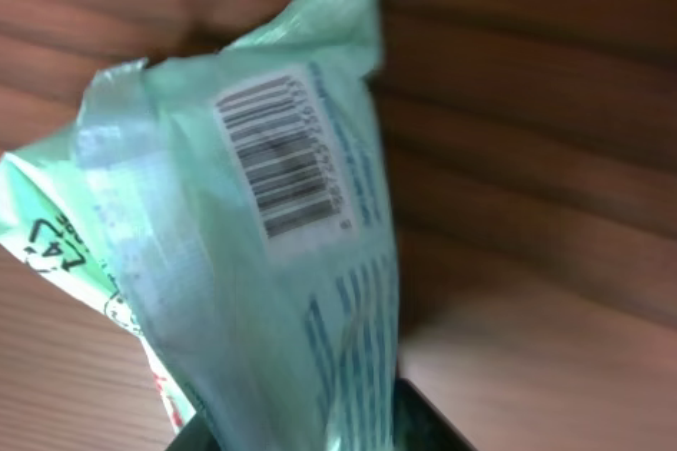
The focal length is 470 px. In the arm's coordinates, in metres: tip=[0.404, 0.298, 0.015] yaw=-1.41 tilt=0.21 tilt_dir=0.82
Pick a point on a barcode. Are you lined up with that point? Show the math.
Barcode: at (278, 158)
Going straight down, the gripper lands at: (299, 425)
Offset right in the image ~ -0.002 m
Offset up in the image ~ 0.054 m
Image right, in the arm's axes = (cos(yaw), sin(yaw)) = (cos(-1.41), sin(-1.41)) = (0.160, -0.987)
Image up, in the arm's axes = (-sin(yaw), cos(yaw)) = (0.987, 0.160)
Move = offset right * image right + offset up * image up = -0.002 * (0.160, -0.987) + 0.054 * (0.987, 0.160) = (0.053, 0.011) m
Goal = tip + move = (0.404, 0.298) + (0.053, 0.011) = (0.457, 0.309) m
Length of the move = sqrt(0.053**2 + 0.011**2) = 0.054 m
Lined up (within 0.02 m)? 0.054 >= 0.02, so no
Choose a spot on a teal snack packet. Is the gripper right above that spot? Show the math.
Teal snack packet: at (195, 208)
Going straight down, the gripper lands at: (299, 425)
Offset right in the image ~ -0.013 m
Offset up in the image ~ 0.048 m
Image right, in the arm's axes = (cos(yaw), sin(yaw)) = (cos(-1.41), sin(-1.41)) = (0.160, -0.987)
Image up, in the arm's axes = (-sin(yaw), cos(yaw)) = (0.987, 0.160)
Move = offset right * image right + offset up * image up = -0.013 * (0.160, -0.987) + 0.048 * (0.987, 0.160) = (0.045, 0.021) m
Goal = tip + move = (0.404, 0.298) + (0.045, 0.021) = (0.449, 0.319) m
Length of the move = sqrt(0.045**2 + 0.021**2) = 0.050 m
Lined up (within 0.02 m)? 0.050 >= 0.02, so no
